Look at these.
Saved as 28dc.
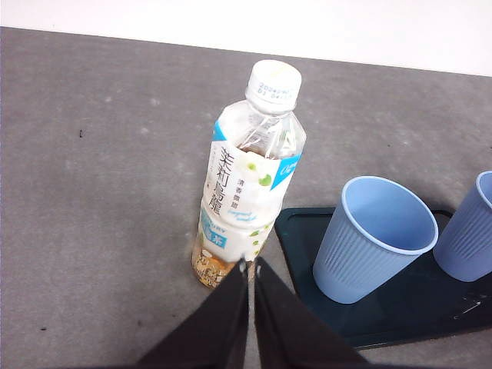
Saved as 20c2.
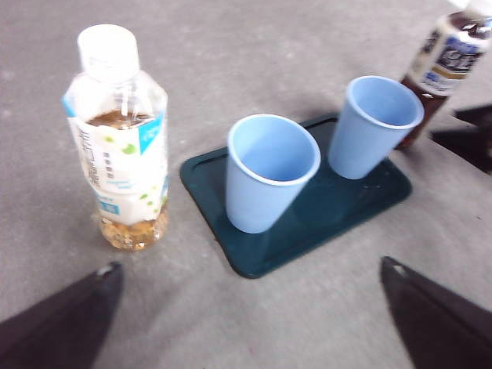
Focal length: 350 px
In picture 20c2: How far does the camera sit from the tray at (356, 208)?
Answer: approx. 43.1 centimetres
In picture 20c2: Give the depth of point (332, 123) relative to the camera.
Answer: approx. 51.9 centimetres
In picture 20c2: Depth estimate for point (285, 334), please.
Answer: approx. 33.2 centimetres
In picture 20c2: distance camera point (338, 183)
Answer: approx. 45.0 centimetres
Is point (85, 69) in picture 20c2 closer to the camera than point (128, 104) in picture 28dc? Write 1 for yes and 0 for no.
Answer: 1
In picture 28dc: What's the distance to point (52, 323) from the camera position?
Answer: approx. 28.0 centimetres
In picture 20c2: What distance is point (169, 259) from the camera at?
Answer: approx. 35.5 centimetres
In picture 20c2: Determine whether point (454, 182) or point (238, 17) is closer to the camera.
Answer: point (454, 182)
